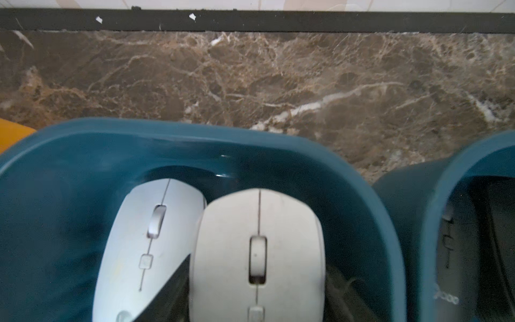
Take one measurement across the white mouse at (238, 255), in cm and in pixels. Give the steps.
Physical size ≈ 5.4 cm
Edge pixels: (191, 255), (324, 255)
Size in the image = 324 - 191 = 133 px
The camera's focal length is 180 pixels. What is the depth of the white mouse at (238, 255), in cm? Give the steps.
Distance from the camera = focal length × physical size / size in the image = 180 × 5.4 / 133 = 7.3 cm
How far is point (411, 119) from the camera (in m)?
0.141
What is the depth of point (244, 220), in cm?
7.6
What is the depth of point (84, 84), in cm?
14.3
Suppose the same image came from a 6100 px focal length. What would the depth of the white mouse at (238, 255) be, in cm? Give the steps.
Distance from the camera = focal length × physical size / size in the image = 6100 × 5.4 / 133 = 247.7 cm
